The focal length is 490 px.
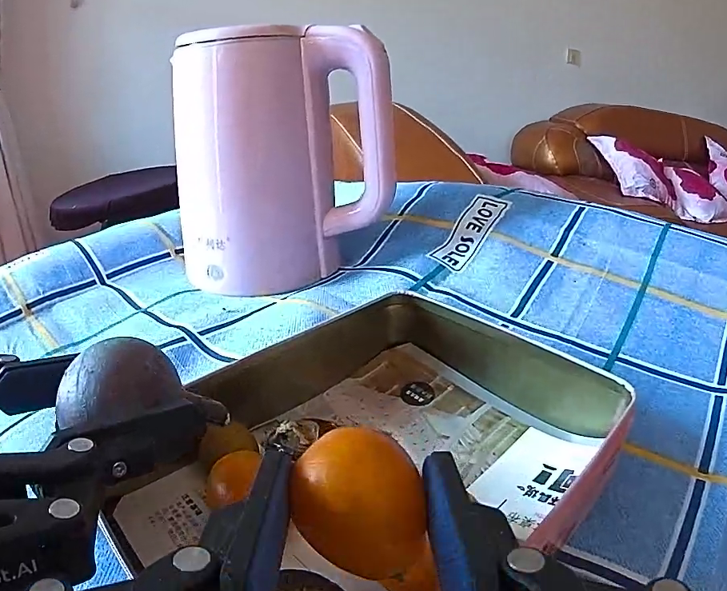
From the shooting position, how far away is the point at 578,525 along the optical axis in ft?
0.57

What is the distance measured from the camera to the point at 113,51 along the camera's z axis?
179.9cm

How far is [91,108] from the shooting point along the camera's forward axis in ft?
6.13

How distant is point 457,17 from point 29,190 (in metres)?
2.13

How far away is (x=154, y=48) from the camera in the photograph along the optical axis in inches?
72.75

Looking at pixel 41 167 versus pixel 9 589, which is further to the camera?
pixel 41 167

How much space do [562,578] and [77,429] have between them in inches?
4.76

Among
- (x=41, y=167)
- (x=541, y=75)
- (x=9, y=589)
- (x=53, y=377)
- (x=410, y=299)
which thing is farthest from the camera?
(x=541, y=75)

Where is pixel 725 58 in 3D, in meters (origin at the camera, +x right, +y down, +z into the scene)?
(2.549, -1.748, 2.479)

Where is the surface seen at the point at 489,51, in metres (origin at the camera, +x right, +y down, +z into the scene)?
(0.640, -1.250, 2.226)

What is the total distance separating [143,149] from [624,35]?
8.833 feet

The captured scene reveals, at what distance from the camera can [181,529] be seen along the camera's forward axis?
0.574ft

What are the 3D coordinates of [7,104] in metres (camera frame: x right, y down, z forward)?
(-1.633, -0.935, 1.716)

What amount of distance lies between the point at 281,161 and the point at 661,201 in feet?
6.86

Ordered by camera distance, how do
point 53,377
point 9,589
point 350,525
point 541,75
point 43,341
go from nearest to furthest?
point 9,589, point 350,525, point 53,377, point 43,341, point 541,75

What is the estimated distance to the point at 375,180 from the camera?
1.201 feet

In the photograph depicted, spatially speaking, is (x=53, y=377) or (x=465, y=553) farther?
(x=53, y=377)

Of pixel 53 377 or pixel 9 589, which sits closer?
pixel 9 589

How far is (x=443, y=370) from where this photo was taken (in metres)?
0.28

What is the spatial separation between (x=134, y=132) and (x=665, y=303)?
7.247 feet

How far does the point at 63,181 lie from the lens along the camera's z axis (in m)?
1.95

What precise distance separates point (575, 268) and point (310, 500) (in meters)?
0.32

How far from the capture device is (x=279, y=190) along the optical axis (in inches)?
14.47
